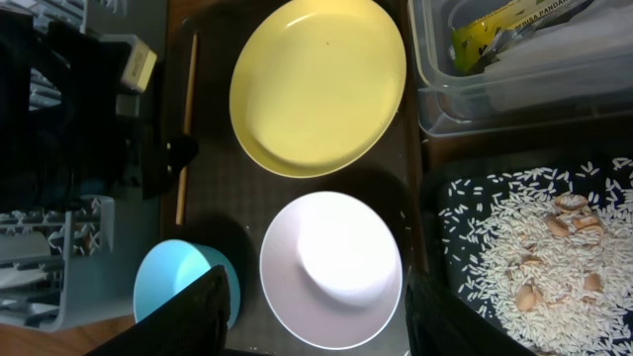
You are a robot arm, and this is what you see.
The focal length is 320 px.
### side-to-side offset of the light blue bowl at pixel (179, 260) from fingertips
a: left by 150 millimeters
b: right by 150 millimeters
a

### how do i move the hand so it points straight at the round yellow plate at pixel (317, 84), left/right and up/down
a: right by 3 millimeters / up by 21 millimeters
b: right by 3 millimeters / down by 21 millimeters
a

### Check the distance from my fingertips to the brown tray at pixel (238, 194).
a: 269 millimeters
b: 190 millimeters
c: 134 millimeters
a

